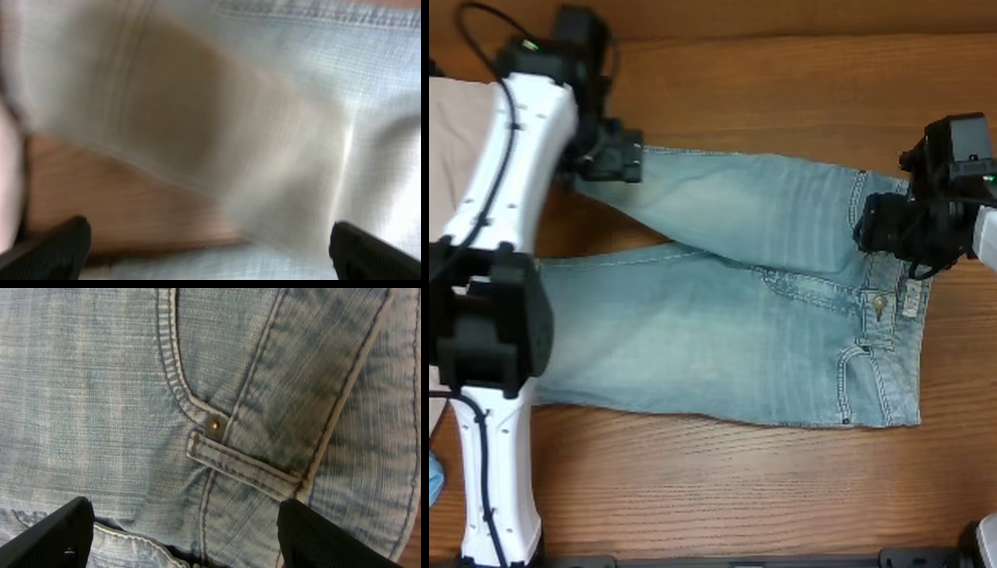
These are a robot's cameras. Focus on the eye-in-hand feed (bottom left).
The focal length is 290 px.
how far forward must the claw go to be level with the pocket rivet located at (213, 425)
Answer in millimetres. 38
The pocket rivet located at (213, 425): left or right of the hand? right
